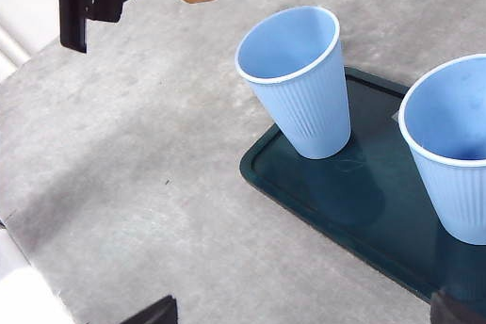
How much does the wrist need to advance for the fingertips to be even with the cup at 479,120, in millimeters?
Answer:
181 millimeters
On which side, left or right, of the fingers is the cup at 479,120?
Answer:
right
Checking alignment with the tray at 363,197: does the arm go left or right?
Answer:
right
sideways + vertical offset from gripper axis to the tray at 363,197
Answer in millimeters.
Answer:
right by 50 millimeters / down by 49 millimeters
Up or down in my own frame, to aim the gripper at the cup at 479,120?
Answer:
up
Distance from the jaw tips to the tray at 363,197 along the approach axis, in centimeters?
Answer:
23 centimeters
